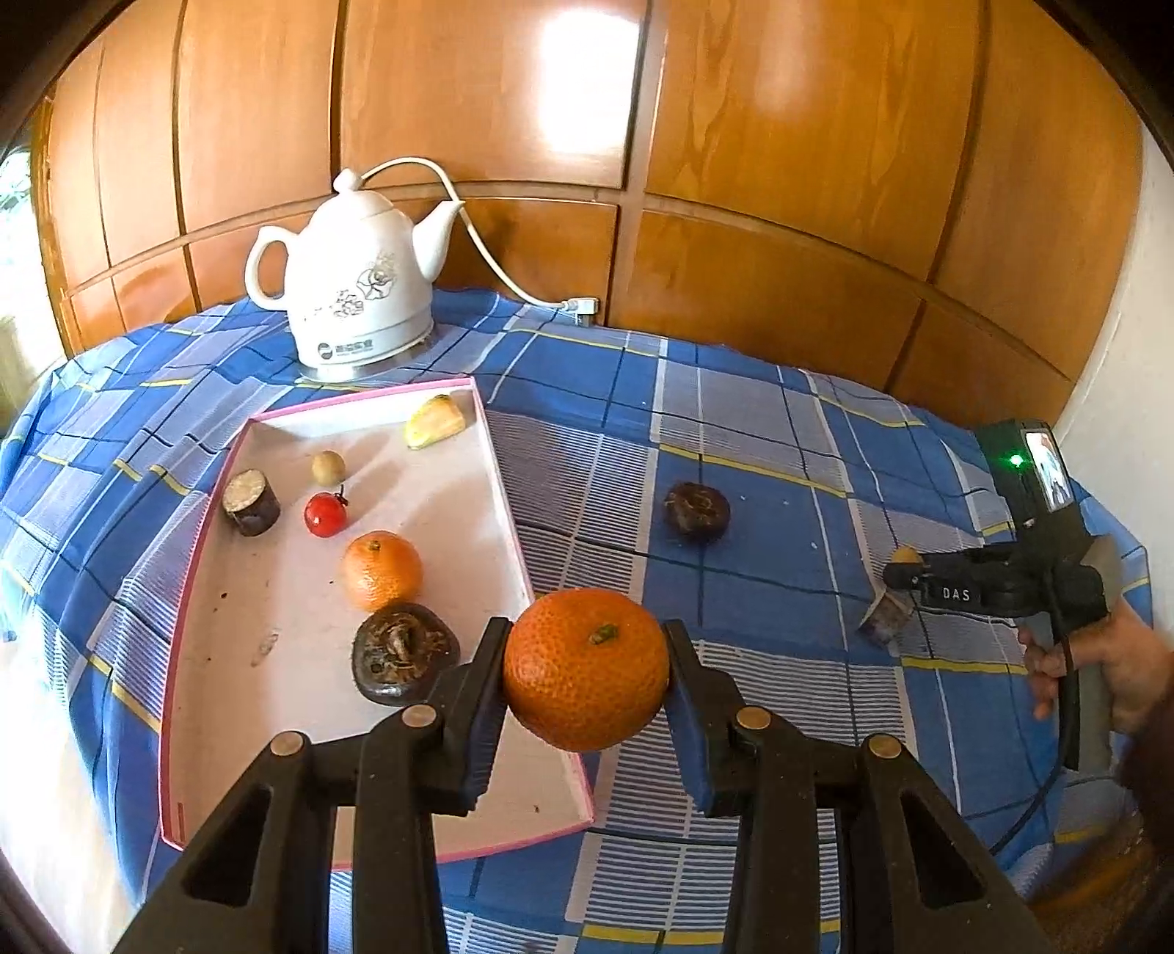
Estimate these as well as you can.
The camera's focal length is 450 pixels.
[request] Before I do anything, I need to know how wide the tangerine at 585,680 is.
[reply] Approx. 0.035 metres.
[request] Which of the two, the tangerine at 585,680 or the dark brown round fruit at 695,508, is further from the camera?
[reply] The dark brown round fruit.
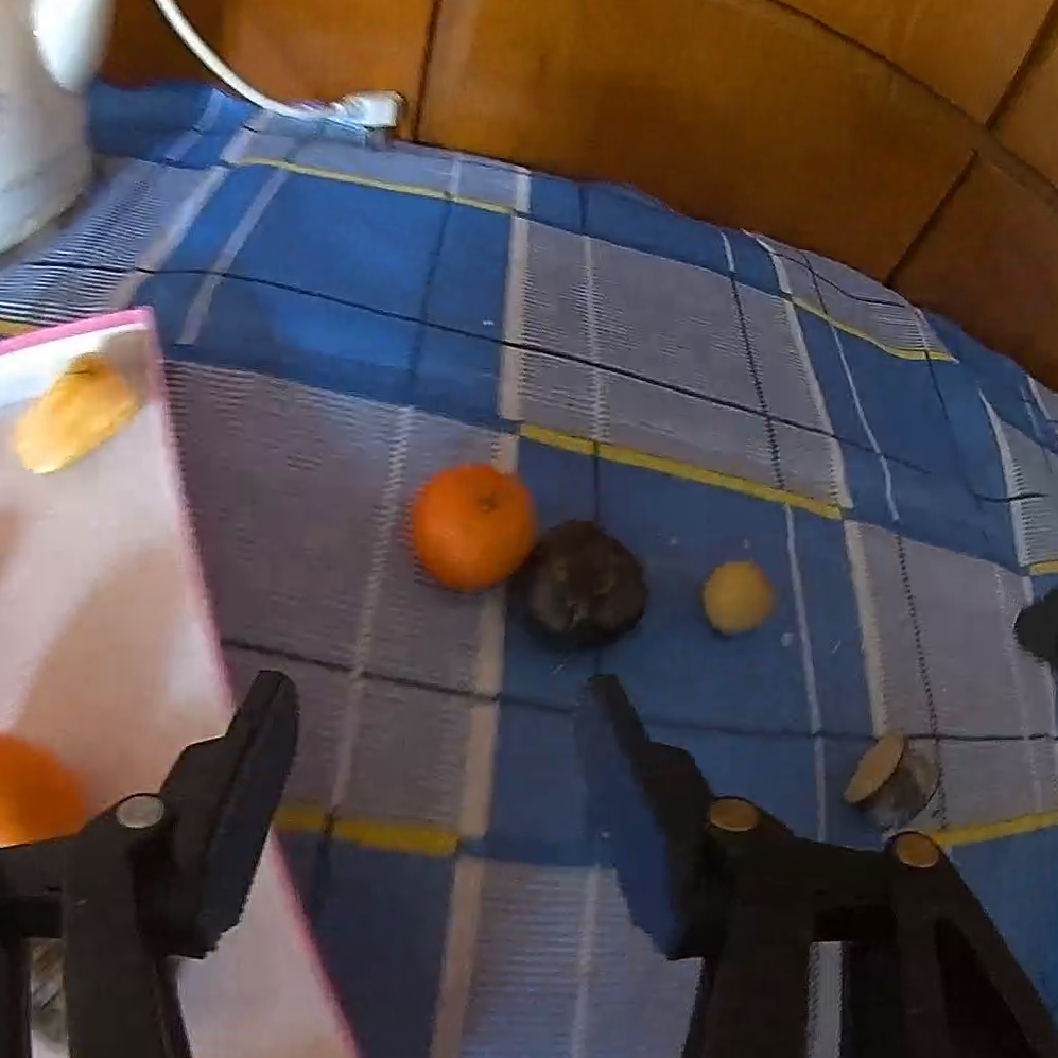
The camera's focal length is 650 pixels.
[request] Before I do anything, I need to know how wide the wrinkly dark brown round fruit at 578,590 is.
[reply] Approx. 0.041 metres.
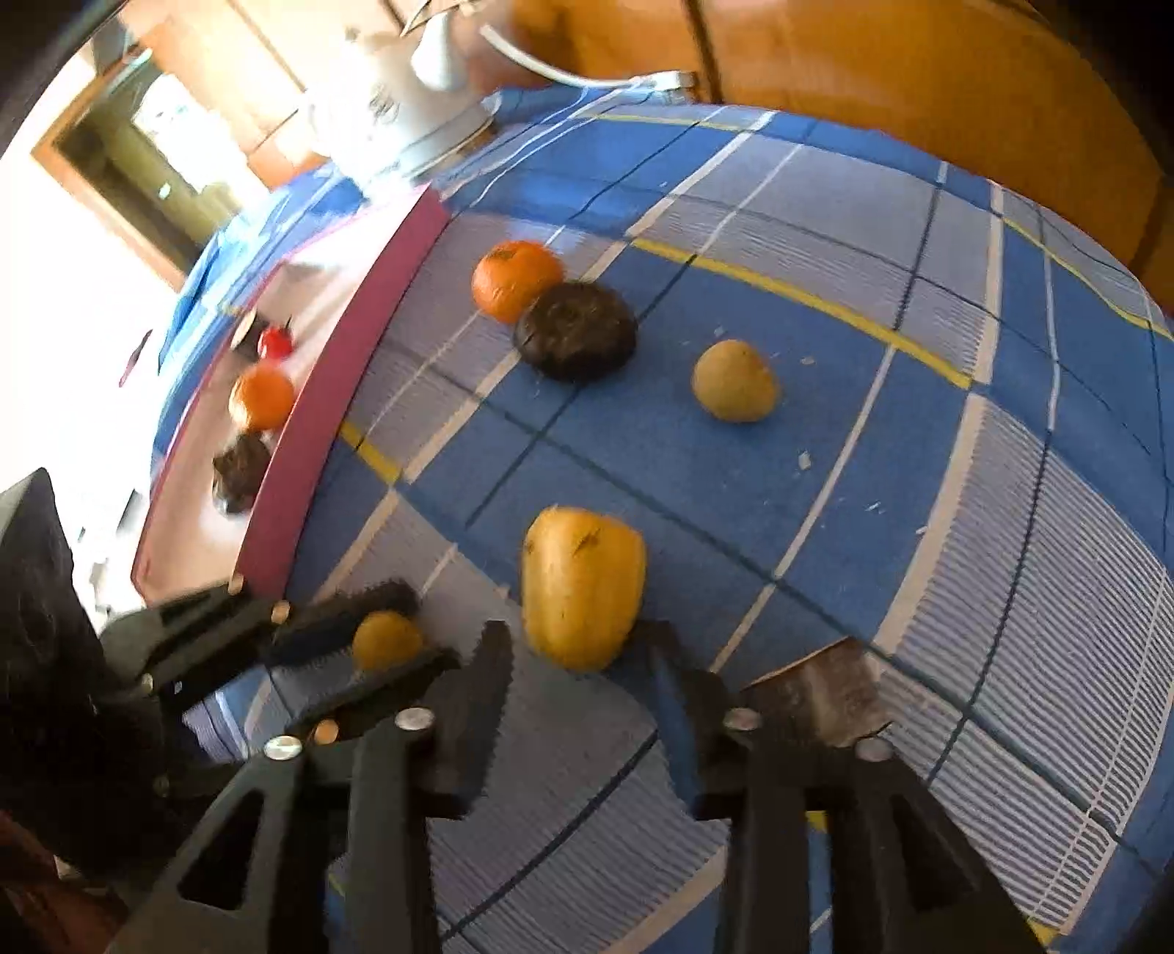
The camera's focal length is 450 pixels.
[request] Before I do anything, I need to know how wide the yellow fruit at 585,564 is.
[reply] Approx. 0.032 metres.
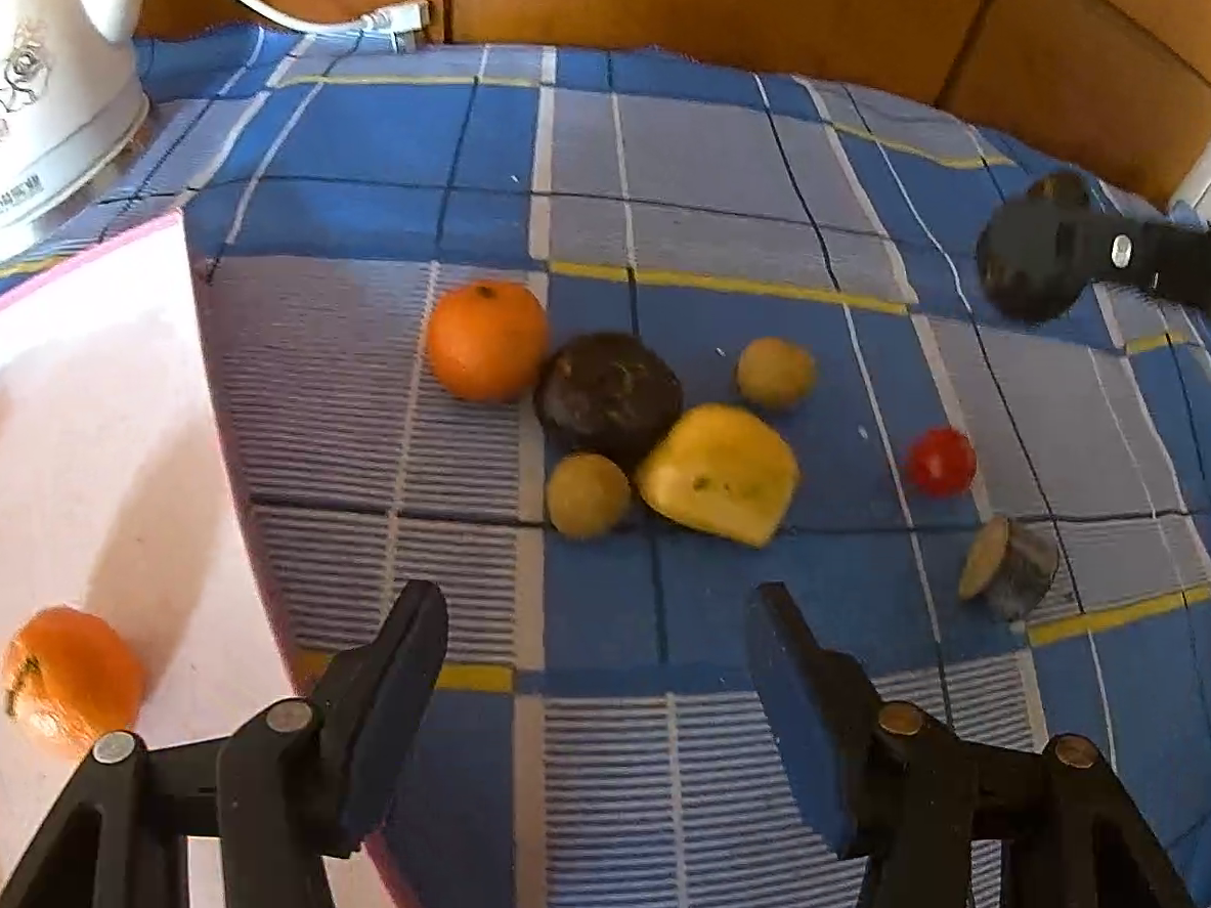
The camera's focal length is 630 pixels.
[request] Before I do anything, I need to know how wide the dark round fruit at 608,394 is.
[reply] Approx. 0.042 metres.
